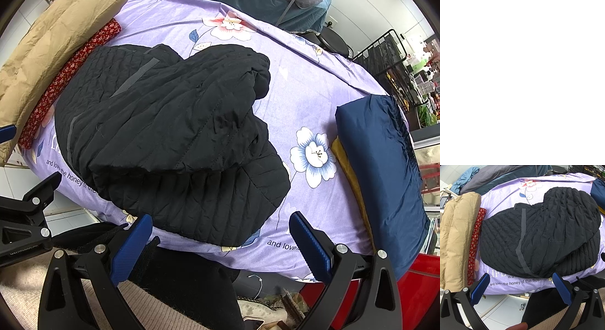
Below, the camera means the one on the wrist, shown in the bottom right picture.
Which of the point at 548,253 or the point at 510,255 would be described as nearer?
the point at 548,253

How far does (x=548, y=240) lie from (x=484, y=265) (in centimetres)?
34.3

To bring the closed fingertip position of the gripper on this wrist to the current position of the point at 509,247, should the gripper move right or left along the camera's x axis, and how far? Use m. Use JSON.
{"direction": "left", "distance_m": 0.033}

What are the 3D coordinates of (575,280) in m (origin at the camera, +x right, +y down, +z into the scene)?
(0.218, 0.132, 0.243)

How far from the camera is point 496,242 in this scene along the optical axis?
0.832 feet

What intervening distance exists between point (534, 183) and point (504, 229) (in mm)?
388

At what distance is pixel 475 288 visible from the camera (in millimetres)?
66

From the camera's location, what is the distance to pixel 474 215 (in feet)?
0.94

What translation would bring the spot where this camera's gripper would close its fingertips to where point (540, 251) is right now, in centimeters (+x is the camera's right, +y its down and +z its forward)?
(3.7, -3.1, 1.7)

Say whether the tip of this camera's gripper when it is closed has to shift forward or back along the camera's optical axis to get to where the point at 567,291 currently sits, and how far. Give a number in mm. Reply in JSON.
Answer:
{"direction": "back", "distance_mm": 66}

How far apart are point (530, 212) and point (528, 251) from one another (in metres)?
0.17

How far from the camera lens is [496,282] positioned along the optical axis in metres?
0.33

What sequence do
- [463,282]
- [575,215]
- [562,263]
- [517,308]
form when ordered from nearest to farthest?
[575,215] → [562,263] → [463,282] → [517,308]

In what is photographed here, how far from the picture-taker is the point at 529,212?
267 millimetres

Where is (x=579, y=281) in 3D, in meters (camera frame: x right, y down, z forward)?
(0.223, 0.129, 0.225)

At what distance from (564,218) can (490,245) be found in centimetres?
25.2

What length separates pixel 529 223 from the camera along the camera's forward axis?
0.24 metres

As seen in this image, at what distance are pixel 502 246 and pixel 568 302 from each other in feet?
0.71

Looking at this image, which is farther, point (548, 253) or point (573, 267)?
point (573, 267)

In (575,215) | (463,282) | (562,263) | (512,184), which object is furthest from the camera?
(512,184)

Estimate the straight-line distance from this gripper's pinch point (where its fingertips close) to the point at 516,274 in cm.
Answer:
8.3

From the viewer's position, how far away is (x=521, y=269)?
0.592 feet

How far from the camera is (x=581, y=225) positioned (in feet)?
0.37

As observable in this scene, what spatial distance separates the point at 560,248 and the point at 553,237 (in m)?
0.03

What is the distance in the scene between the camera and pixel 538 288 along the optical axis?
0.921ft

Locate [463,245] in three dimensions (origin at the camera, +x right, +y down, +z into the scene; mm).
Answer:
(-238, -11, 251)

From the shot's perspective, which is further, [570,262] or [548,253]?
[570,262]
